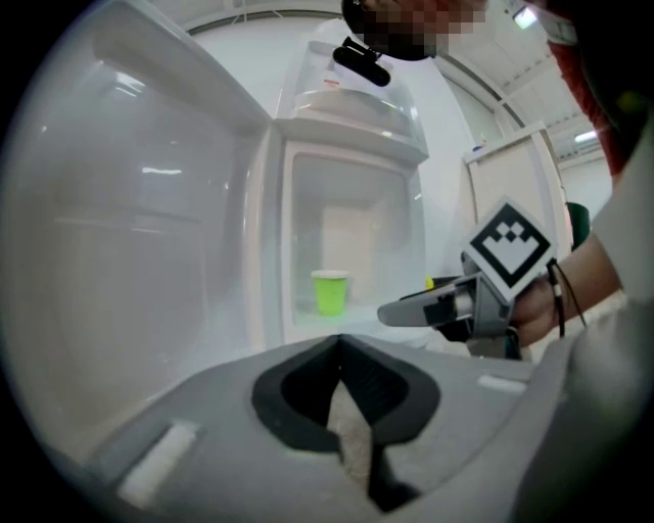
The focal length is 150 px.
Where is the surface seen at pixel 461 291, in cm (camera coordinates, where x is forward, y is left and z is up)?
(11.1, -11.6, -2.8)

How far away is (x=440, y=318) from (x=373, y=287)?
0.297 m

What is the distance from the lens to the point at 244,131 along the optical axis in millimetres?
157

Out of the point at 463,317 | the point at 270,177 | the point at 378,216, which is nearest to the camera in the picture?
the point at 463,317

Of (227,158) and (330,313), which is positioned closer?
(227,158)

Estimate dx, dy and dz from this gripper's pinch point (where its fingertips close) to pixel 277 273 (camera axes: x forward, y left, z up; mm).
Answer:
(96, 81, 35)

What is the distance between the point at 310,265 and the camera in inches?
15.04

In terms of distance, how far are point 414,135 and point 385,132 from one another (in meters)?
0.075

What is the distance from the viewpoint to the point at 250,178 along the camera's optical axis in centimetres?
16.8

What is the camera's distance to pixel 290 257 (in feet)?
0.723

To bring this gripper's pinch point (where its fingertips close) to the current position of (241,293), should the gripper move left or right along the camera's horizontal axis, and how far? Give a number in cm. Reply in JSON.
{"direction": "left", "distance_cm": 11.3}

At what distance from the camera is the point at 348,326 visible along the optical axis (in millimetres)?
241

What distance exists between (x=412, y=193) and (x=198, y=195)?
34.2cm

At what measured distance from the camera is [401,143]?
8.81 inches

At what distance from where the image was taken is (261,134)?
0.168 meters

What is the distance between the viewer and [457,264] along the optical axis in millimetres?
567

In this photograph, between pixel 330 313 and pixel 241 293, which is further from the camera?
pixel 330 313

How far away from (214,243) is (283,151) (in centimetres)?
17.6

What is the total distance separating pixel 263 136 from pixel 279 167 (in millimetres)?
50

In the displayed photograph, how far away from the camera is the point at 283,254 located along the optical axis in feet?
0.713

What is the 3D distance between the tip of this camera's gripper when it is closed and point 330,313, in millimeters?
174

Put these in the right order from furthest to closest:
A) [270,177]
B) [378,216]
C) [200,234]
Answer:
[378,216] > [270,177] > [200,234]

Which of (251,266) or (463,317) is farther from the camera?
(251,266)

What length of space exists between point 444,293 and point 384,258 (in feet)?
0.807

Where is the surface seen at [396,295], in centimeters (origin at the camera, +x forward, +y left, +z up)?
(30.9, -14.2, -7.6)

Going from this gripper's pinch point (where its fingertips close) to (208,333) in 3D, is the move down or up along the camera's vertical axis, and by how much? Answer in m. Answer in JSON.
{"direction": "down", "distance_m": 0.026}

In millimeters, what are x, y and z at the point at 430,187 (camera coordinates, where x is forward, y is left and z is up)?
(537, -415, 301)
